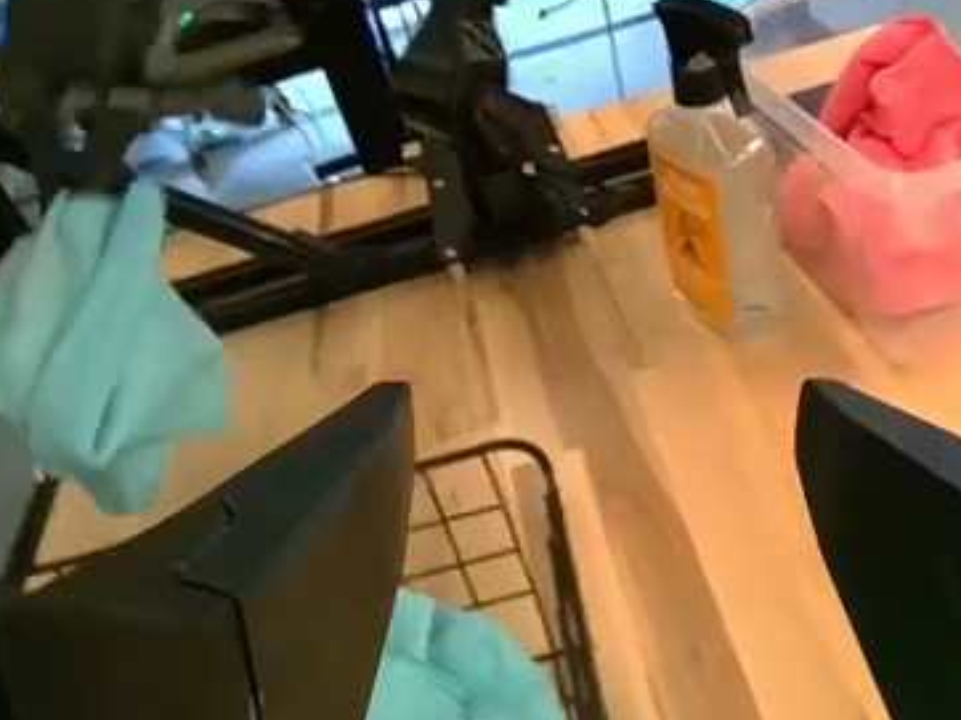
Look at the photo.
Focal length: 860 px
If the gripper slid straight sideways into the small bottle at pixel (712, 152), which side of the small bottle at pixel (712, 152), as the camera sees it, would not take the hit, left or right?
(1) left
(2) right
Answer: (2) right
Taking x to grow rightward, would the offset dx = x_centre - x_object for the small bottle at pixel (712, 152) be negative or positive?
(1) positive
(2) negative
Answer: (2) negative
